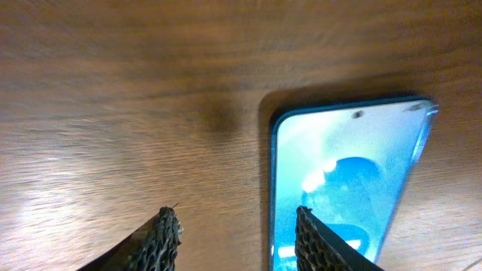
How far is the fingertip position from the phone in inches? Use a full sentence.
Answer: The gap between the jaw tips and the phone is about 2.3in.
